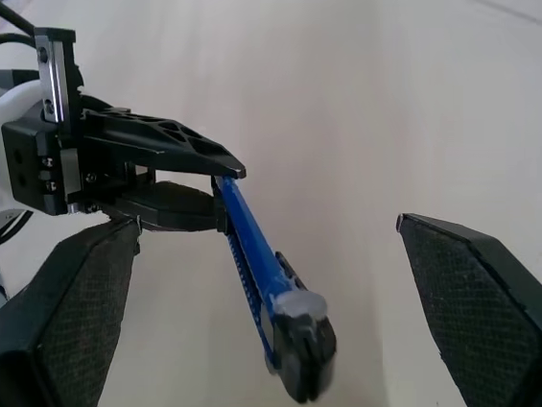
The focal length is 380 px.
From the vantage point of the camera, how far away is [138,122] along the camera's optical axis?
14.8 centimetres

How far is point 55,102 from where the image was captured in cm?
14.0

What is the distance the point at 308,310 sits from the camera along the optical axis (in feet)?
0.288

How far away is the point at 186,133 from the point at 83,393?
110 millimetres

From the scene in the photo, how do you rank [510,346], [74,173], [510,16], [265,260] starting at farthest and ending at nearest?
1. [510,16]
2. [74,173]
3. [265,260]
4. [510,346]

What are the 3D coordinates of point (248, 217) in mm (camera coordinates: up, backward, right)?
(-5, -125, -7)

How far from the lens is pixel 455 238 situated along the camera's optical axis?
0.259 ft

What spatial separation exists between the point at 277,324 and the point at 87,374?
0.132 ft

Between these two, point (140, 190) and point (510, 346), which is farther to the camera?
point (140, 190)

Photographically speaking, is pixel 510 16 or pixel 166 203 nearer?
pixel 166 203

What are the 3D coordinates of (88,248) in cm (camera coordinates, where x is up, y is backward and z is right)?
(-0.9, -7.1, -3.5)

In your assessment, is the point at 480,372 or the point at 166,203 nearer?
the point at 480,372

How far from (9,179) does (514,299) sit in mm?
171

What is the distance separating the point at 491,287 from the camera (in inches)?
2.66

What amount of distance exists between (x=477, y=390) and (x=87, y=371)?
0.072m

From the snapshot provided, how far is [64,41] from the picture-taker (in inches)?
5.51

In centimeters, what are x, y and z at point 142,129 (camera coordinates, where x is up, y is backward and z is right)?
(3.0, -14.9, -5.2)

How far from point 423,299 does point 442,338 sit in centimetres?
1.1

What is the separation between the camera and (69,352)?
0.063m

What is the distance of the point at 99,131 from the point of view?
0.152 m

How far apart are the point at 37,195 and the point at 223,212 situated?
0.076 m

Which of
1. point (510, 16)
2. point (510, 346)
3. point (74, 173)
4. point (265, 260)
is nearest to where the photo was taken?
point (510, 346)

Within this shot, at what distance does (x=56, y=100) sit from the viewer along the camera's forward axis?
0.460ft
